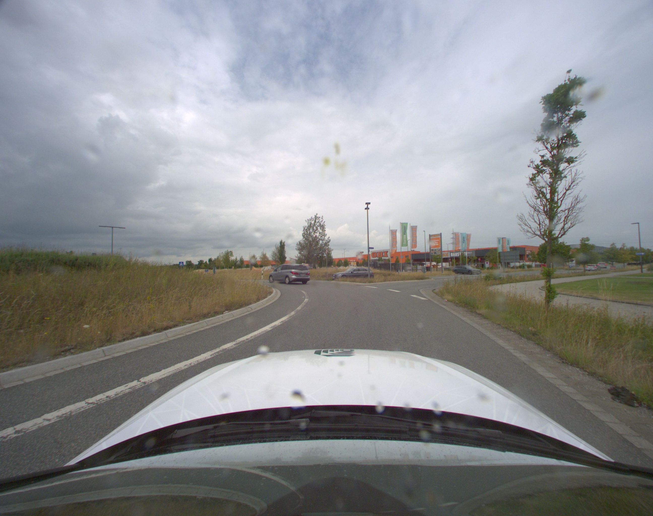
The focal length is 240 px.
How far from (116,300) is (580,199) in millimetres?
12416

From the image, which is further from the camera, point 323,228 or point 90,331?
point 323,228

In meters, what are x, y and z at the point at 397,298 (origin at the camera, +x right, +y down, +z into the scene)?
(2.85, 1.79, 10.52)

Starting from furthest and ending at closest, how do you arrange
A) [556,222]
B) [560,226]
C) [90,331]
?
[556,222] > [560,226] > [90,331]

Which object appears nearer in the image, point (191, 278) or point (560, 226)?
point (560, 226)

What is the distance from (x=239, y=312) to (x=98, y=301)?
11.3ft

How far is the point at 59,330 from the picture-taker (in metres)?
4.35

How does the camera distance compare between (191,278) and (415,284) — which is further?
(415,284)

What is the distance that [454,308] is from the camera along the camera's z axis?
8260 millimetres

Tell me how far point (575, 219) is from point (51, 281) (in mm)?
14503

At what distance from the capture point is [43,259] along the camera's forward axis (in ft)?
28.9

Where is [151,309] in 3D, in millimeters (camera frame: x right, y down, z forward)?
(-4300, 1251, 5840)

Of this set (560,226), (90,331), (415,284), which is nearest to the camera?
(90,331)

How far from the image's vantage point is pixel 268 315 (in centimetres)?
725

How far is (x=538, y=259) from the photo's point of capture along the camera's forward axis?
30232 millimetres

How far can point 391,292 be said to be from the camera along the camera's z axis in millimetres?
12603

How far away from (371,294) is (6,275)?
1294 cm

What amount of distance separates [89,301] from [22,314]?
1190mm

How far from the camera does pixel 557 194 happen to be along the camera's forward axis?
6288mm

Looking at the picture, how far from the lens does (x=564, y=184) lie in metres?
6.27

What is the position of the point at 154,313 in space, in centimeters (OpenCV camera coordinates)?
(-410, 130, 569)

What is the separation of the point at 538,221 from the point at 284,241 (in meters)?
47.9

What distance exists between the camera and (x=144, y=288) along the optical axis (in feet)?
28.1
